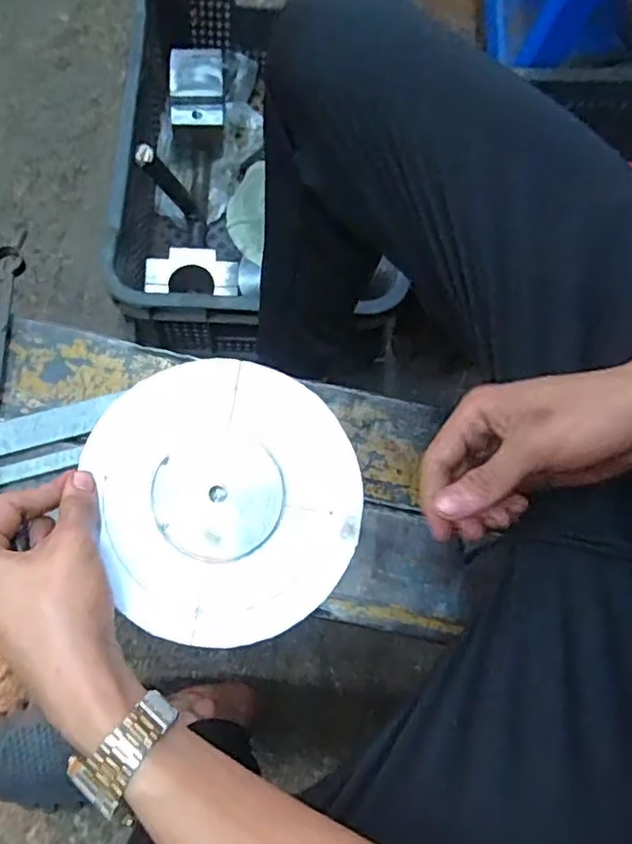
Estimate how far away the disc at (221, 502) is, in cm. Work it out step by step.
Edges: (221, 357), (221, 648)
Actual size ~ 16.7 cm
Apparent size = 648 - 357 = 291 px
Focal length ~ 620 px
Depth = focal length * actual size / apparent size = 620 * 16.7 / 291 = 35.6 cm
